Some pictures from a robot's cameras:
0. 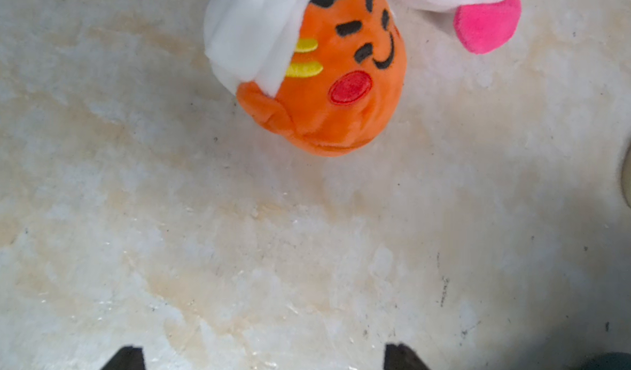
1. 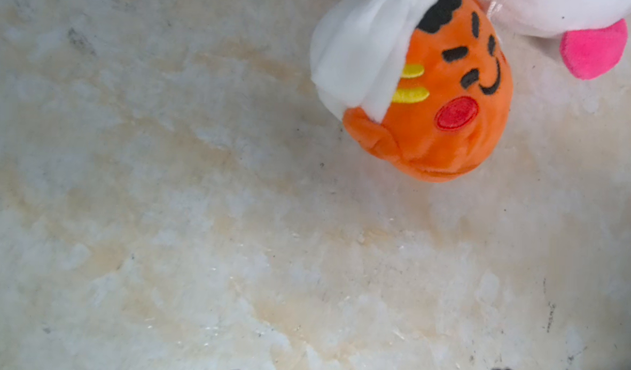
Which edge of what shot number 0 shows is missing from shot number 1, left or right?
right
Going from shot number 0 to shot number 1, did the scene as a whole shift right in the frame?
yes
